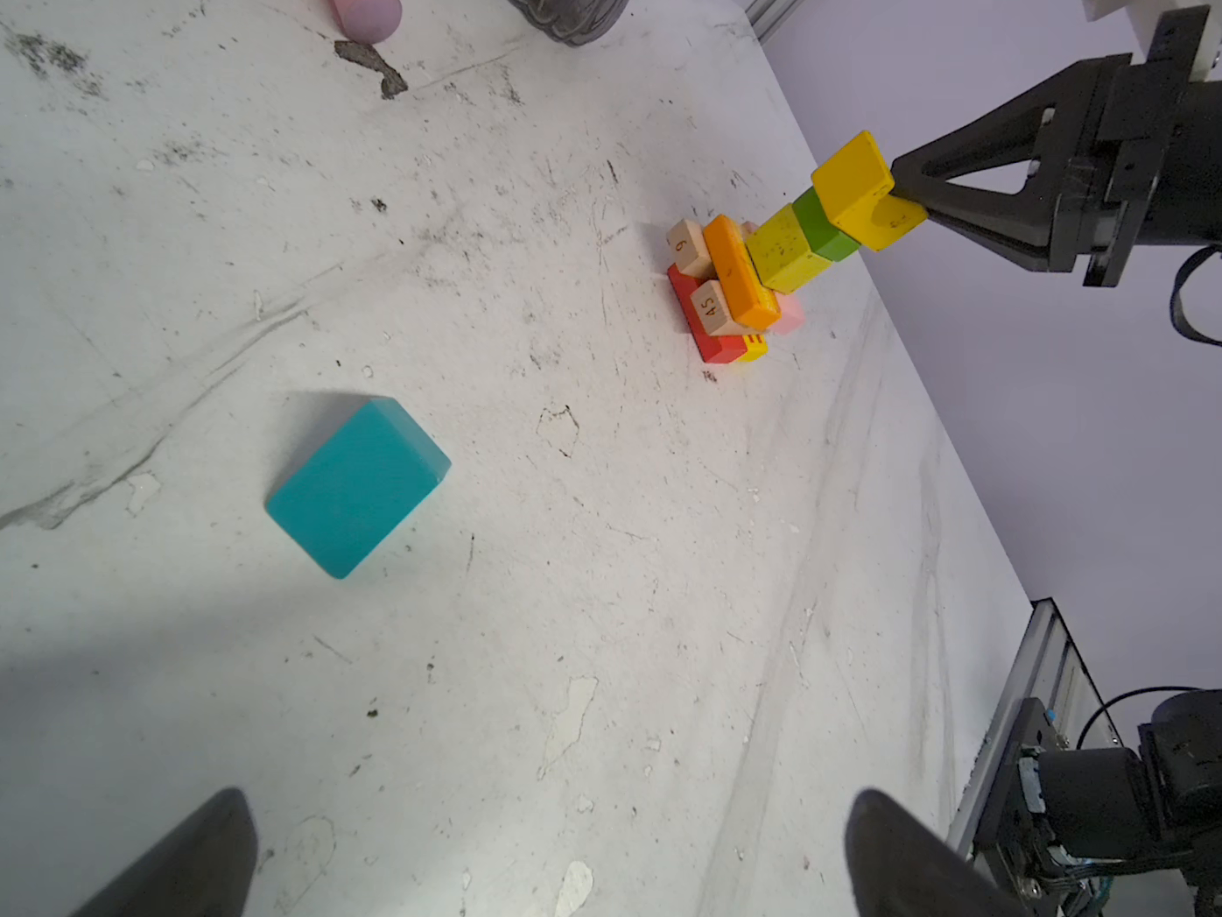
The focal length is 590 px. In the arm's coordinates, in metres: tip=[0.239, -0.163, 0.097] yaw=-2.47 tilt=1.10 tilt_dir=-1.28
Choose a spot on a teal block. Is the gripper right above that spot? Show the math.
Teal block: at (375, 469)
Where the gripper would land: (358, 838)
Gap right in the image ≈ -0.019 m (as if seen from straight overhead; perspective puts the point's pixel right of the landing spot)
Gap up in the image ≈ 0.084 m
Image right, in the arm's axes = (cos(yaw), sin(yaw)) = (cos(-2.47), sin(-2.47)) = (-0.783, -0.622)
Image up, in the arm's axes = (-sin(yaw), cos(yaw)) = (0.622, -0.783)
Move = gap right · image right + gap up · image up = -0.019 · (-0.783, -0.622) + 0.084 · (0.622, -0.783) = (0.067, -0.054) m
Target = tip + move = (0.239, -0.163) + (0.067, -0.054) = (0.306, -0.217) m
Distance to move = √(0.067² + (-0.054)²) = 0.086 m
Lined up (within 0.02 m)? 0.086 ≥ 0.02, so no
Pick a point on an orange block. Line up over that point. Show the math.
Orange block: at (755, 312)
Where the gripper would land: (358, 838)
Gap right in the image ≈ 0.166 m
Gap up in the image ≈ 0.232 m
Image right, in the arm's axes = (cos(yaw), sin(yaw)) = (cos(-2.47), sin(-2.47)) = (-0.783, -0.622)
Image up, in the arm's axes = (-sin(yaw), cos(yaw)) = (0.622, -0.783)
Move = gap right · image right + gap up · image up = 0.166 · (-0.783, -0.622) + 0.232 · (0.622, -0.783) = (0.014, -0.285) m
Target = tip + move = (0.239, -0.163) + (0.014, -0.285) = (0.253, -0.448) m
Distance to move = √(0.014² + (-0.285)²) = 0.285 m
Lined up before moving (within 0.02 m)? 0.285 ≥ 0.02, so no
